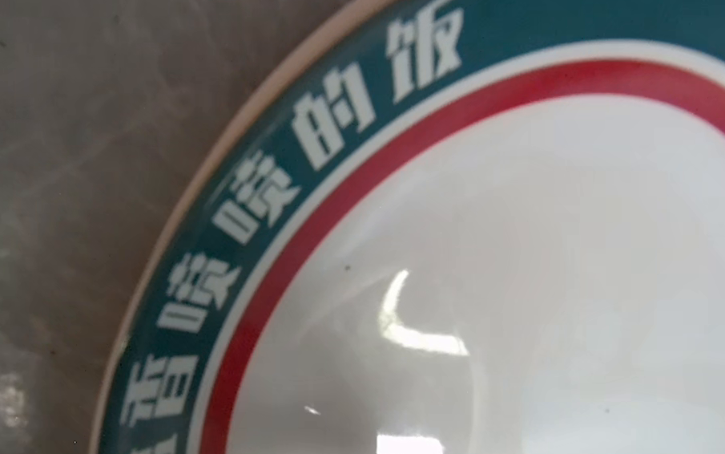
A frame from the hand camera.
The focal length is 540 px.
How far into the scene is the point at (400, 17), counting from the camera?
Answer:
78 millimetres.
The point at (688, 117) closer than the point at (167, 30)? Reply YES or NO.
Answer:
NO.
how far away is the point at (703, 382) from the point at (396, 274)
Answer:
82 millimetres.
